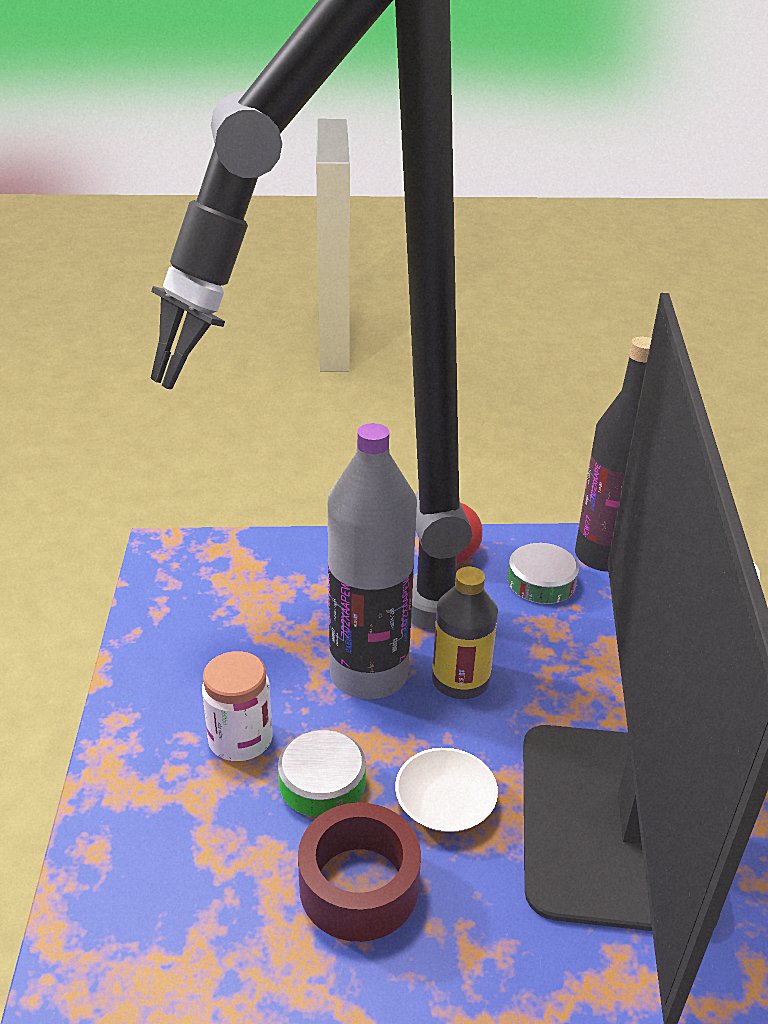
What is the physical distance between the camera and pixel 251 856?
0.91m

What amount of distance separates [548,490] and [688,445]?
2343mm

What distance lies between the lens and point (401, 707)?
1.06 m

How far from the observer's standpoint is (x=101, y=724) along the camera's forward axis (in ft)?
3.39

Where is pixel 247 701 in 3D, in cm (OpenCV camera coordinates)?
(-13.1, 18.2, 95.1)

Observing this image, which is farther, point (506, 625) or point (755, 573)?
point (506, 625)

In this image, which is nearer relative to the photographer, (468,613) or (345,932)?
(345,932)

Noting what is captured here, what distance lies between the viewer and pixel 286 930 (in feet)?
2.79

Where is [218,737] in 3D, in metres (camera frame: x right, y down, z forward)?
(-0.163, 0.222, 0.975)

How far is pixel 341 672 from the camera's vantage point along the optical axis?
1.06 meters

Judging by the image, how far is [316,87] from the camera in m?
0.84

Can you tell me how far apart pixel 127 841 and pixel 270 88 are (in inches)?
26.91

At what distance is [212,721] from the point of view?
967 mm

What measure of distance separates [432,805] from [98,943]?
0.32 m

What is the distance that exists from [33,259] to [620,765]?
4.17 meters

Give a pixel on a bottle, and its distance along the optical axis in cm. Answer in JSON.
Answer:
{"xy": [370, 570], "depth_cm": 96.4}

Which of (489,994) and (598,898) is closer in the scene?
(489,994)

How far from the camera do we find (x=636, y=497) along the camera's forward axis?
93.4cm

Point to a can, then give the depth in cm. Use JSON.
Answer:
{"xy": [543, 573], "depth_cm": 119.4}
